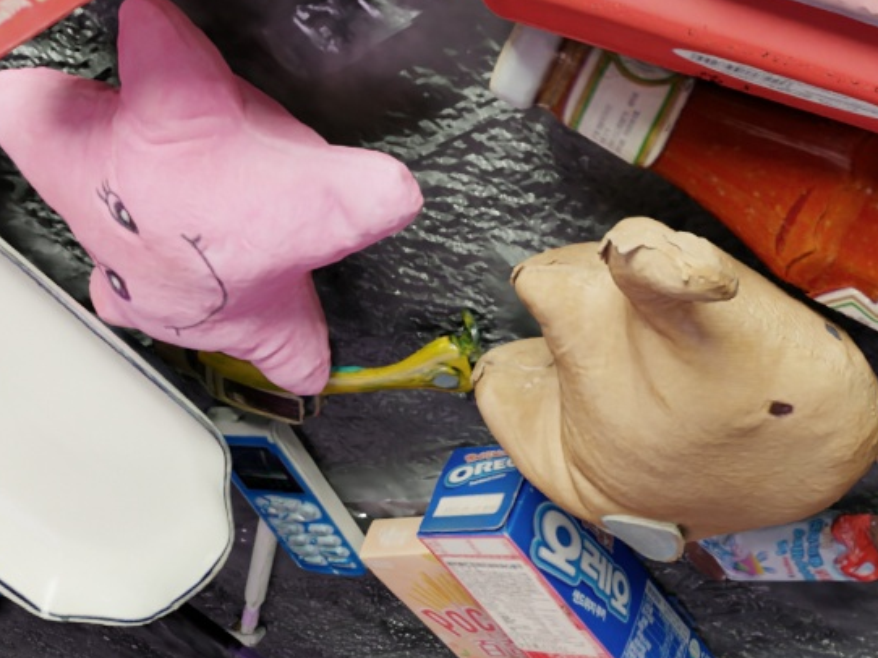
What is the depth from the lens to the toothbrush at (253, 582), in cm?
89.9
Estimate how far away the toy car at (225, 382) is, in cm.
69.6
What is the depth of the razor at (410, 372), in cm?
65.0
